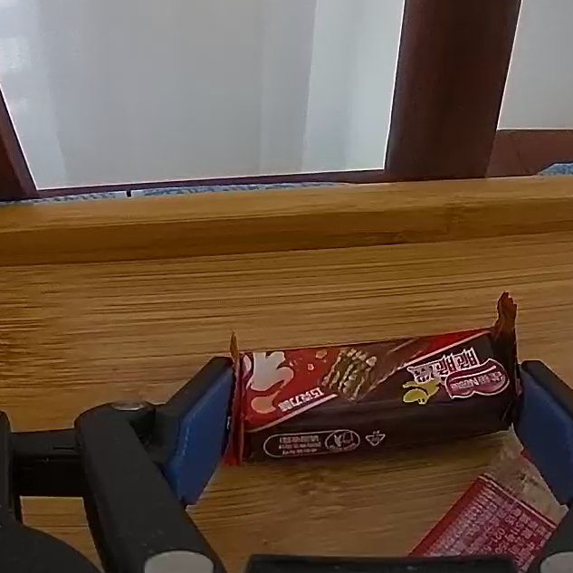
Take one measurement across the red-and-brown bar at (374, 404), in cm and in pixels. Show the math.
True span: about 2.5 cm
Edges: (364, 343), (383, 451)
Span in pixels = sqrt((383 - 364)^2 + (451 - 343)^2) = 110 px
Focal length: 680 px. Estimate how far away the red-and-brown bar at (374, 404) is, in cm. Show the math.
Depth = focal length * true span / span in pixels = 680 * 2.5 / 110 = 15.5 cm
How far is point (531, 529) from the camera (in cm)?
14.3
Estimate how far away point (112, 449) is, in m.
0.083
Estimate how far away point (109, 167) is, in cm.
25.0
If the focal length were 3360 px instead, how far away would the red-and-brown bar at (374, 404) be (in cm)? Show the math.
Depth = focal length * true span / span in pixels = 3360 * 2.5 / 110 = 76.4 cm
